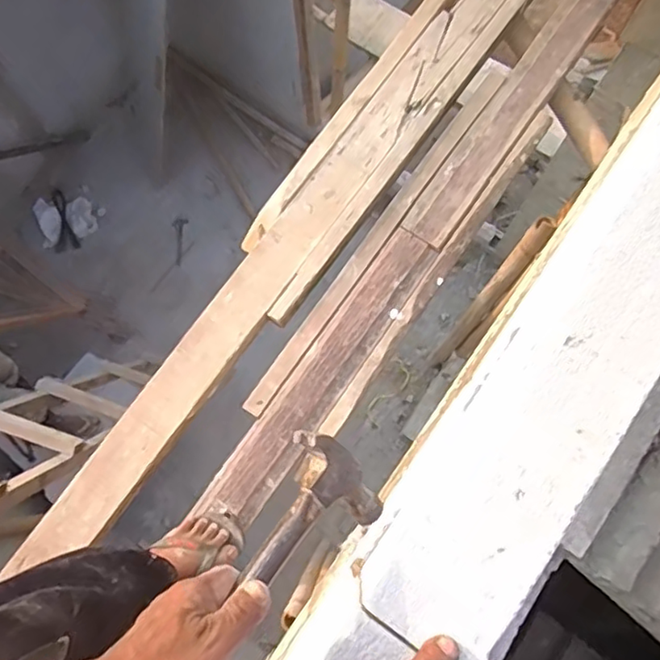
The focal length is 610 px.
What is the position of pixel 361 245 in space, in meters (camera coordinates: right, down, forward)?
(0.063, -0.168, 1.217)

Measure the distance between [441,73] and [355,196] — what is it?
0.343 m

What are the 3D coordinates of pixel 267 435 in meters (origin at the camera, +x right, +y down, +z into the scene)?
(-0.115, 0.194, 1.129)

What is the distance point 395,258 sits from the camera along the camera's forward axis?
1.211 m

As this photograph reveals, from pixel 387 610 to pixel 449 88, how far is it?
1.116 meters

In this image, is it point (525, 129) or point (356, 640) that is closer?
point (356, 640)

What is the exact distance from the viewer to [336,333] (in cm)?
117.7

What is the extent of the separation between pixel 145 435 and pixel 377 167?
686 millimetres

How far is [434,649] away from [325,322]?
30.68 inches

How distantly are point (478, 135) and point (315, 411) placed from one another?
662mm

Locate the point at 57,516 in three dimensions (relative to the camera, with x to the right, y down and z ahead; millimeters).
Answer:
(-485, 332, 1089)

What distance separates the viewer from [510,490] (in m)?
0.484

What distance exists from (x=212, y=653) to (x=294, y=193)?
3.242 feet

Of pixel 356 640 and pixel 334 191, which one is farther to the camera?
pixel 334 191

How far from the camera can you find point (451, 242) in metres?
1.218

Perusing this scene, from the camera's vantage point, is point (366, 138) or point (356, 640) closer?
point (356, 640)

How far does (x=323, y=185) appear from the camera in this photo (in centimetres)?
123.8

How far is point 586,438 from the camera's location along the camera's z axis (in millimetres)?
489

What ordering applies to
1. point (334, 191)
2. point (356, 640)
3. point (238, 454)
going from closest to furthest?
point (356, 640) → point (238, 454) → point (334, 191)

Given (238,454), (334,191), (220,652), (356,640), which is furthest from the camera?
(334,191)

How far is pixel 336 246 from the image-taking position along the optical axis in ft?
3.974

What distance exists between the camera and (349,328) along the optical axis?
3.862 ft

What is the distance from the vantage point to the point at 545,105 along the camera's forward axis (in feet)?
4.183
